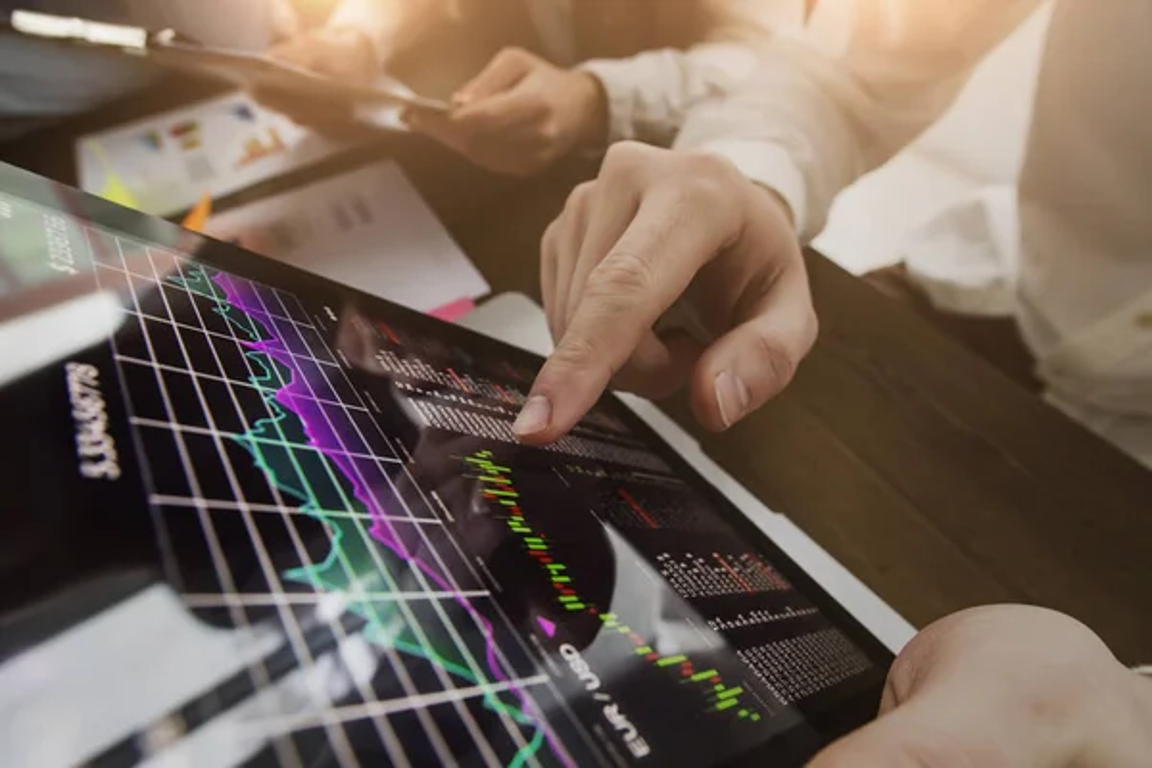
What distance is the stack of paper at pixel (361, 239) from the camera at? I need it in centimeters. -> 59.2 cm.
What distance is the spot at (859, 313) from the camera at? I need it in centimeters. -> 54.5 cm.
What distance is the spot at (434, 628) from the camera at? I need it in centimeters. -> 32.1 cm.
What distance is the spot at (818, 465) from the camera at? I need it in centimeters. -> 49.8 cm.
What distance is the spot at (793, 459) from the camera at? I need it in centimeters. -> 50.2 cm.
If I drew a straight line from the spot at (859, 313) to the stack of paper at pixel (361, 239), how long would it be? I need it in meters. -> roughly 0.250 m
